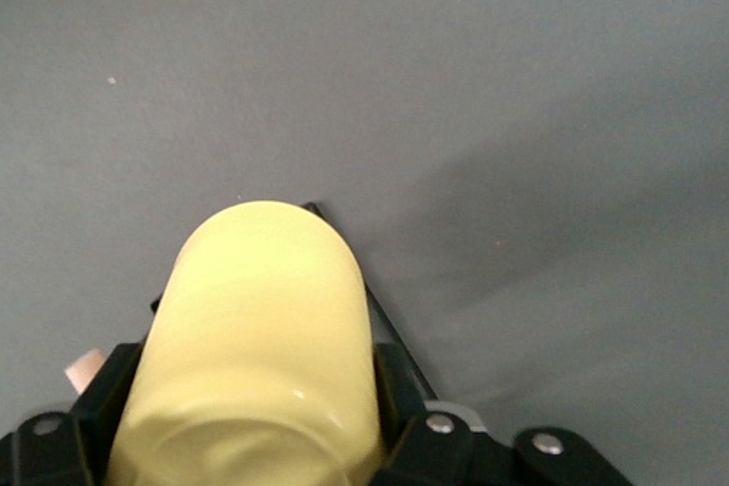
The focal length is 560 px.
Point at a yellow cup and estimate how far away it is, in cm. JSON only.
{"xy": [249, 426], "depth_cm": 11.2}
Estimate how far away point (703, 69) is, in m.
0.305
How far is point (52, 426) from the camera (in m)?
0.114
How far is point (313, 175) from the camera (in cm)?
35.3
